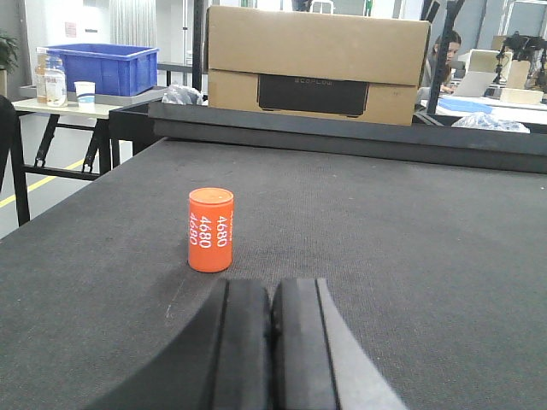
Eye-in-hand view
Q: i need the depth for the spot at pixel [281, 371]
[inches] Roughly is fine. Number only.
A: 3
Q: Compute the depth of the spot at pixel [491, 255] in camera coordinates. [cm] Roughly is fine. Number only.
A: 53
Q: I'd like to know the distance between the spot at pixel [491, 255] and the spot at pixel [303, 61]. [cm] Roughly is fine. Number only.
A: 55
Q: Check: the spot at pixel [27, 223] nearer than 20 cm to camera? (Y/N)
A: N
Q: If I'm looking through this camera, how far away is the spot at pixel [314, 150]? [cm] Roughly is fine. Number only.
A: 95
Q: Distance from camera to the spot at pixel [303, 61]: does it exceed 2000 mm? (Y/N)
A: N
